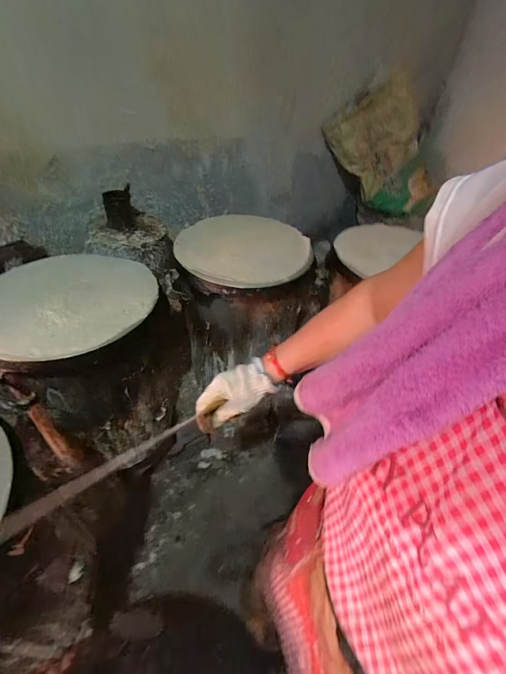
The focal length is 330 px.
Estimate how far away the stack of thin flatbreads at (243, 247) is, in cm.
94.4
